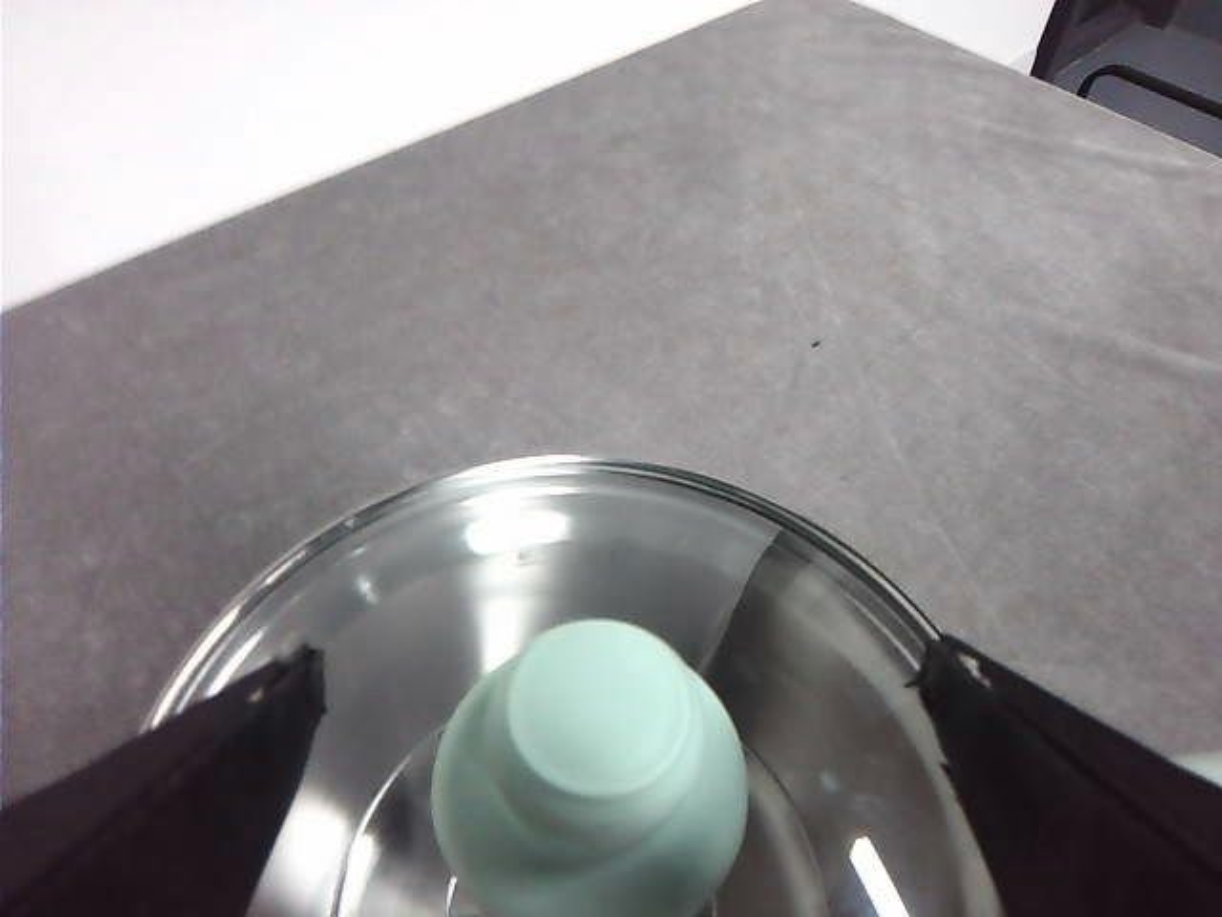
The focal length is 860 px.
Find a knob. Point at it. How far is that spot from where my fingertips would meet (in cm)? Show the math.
Where the fingertips would meet: pixel (632, 667), depth ≈ 12.3 cm
Knob: pixel (592, 774), depth ≈ 11.8 cm
Forward = object depth - fingertip depth = 11.8 - 12.3 = -0.5 cm
Right of the fingertips ≈ -0.5 cm
Down from the fingertips ≈ 1.3 cm
Distance = √(forward² + right² + down²) = √((-0.5)² + (-0.5)² + 1.3²) = 1.5 cm
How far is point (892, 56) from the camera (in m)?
0.663
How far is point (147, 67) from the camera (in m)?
0.413
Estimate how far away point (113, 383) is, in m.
0.399
